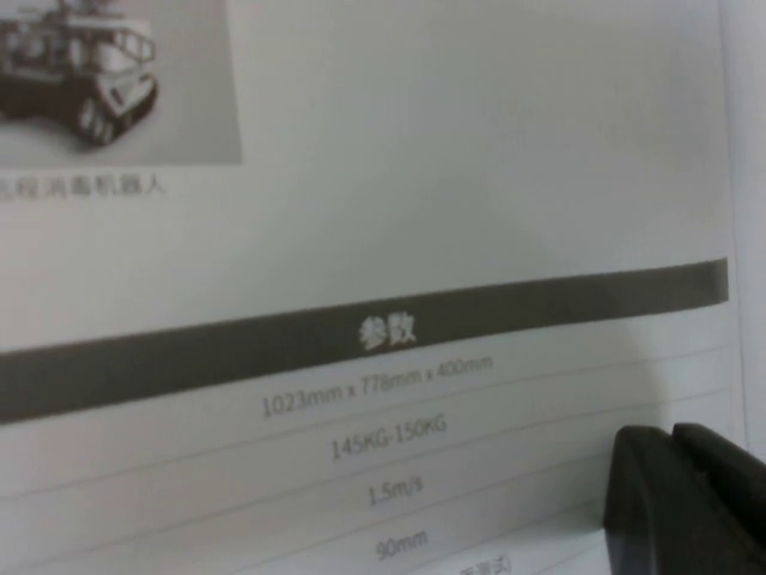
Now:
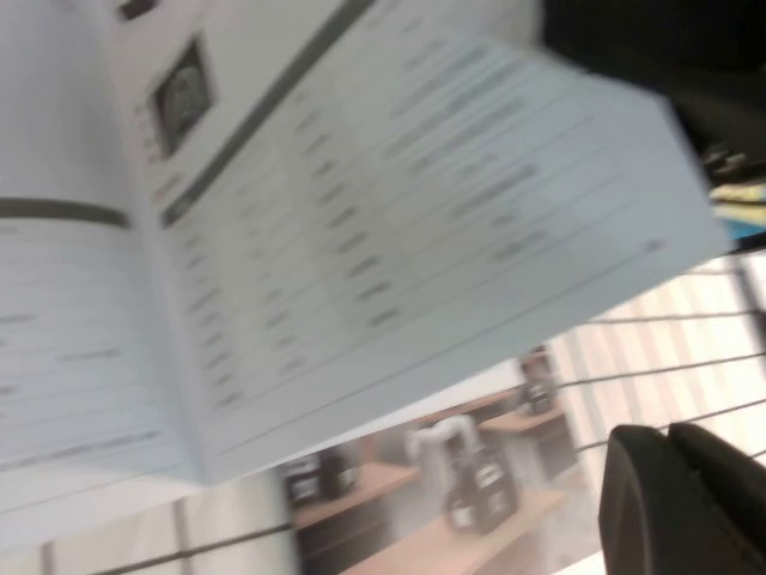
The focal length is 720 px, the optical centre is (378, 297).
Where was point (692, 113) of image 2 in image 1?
moved
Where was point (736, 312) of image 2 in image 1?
out of view
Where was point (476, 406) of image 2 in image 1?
out of view
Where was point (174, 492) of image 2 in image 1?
out of view
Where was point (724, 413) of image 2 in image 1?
out of view
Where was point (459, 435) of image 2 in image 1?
out of view
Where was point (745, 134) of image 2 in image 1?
moved
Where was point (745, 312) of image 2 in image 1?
out of view
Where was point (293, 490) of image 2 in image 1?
out of view
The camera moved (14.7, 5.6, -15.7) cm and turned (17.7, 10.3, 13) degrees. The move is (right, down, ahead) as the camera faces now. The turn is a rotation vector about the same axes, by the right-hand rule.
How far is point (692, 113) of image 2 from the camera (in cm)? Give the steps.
In image 1: it moved, so can't triangulate
Estimated depth ≈ 18.3 cm
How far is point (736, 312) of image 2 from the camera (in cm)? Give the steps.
In image 1: out of view, so can't triangulate
Estimated depth ≈ 68.2 cm
